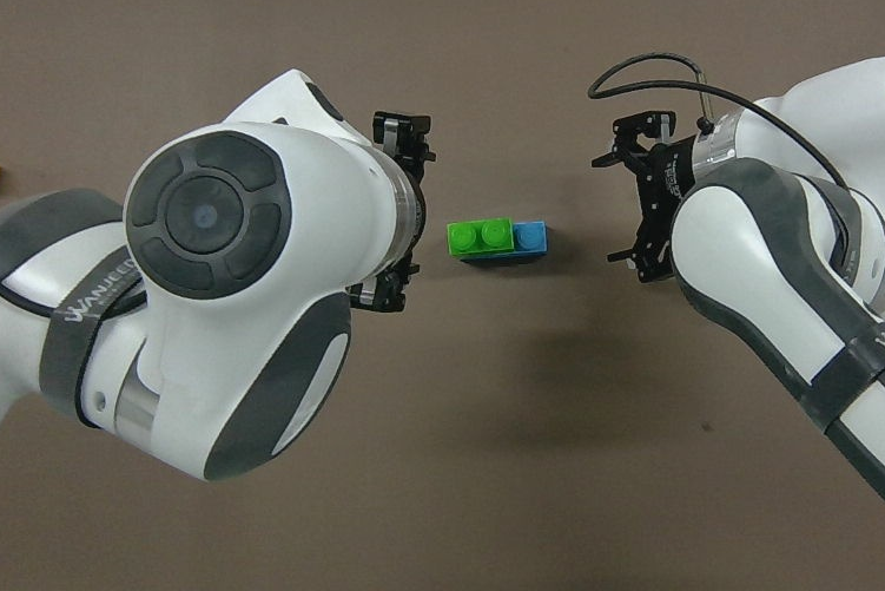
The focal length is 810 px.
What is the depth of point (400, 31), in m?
0.885
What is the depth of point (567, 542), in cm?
81.9
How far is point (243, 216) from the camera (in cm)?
32.4
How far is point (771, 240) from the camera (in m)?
0.449
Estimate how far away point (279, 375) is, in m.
0.368
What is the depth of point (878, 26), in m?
0.883
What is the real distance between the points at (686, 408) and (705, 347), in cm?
6.6
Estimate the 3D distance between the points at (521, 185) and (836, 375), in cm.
50.1
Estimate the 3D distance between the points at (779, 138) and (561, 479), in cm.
45.2
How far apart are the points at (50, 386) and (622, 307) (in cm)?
56.7
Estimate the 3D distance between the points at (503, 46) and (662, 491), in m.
0.500
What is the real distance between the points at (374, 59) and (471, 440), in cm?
42.0
